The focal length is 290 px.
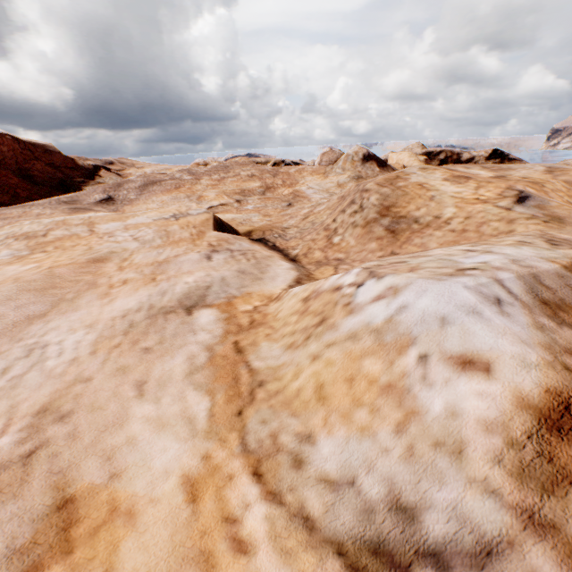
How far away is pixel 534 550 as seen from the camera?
1664 millimetres

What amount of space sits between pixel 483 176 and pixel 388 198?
2.77 metres

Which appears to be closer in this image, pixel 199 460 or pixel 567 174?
pixel 199 460

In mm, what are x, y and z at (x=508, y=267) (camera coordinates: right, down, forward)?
(2327, -191, 2984)

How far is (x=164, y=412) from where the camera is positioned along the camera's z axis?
9.32 ft

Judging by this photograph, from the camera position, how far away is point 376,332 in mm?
2680

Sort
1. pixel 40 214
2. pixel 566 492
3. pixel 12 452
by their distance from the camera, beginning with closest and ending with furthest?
1. pixel 566 492
2. pixel 12 452
3. pixel 40 214

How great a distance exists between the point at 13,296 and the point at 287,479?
17.4 feet

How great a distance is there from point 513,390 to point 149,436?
9.94 ft

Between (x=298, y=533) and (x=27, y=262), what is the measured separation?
7.17 m

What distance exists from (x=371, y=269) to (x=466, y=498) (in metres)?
2.26

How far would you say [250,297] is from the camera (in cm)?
475

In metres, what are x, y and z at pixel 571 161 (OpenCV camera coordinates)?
(16.01, -6.99, 16.03)

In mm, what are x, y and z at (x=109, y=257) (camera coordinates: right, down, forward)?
(-3821, -609, 6191)

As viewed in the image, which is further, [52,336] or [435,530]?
[52,336]

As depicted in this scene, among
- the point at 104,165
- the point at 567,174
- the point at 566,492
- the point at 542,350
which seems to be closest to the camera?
the point at 566,492

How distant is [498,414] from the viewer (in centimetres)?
203

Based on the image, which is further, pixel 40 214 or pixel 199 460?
pixel 40 214

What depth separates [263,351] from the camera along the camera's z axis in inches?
133

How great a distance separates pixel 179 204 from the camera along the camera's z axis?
1611 cm

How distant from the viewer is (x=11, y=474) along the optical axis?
2.30 m

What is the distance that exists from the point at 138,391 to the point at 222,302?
6.06 feet

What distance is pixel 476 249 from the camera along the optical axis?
147 inches
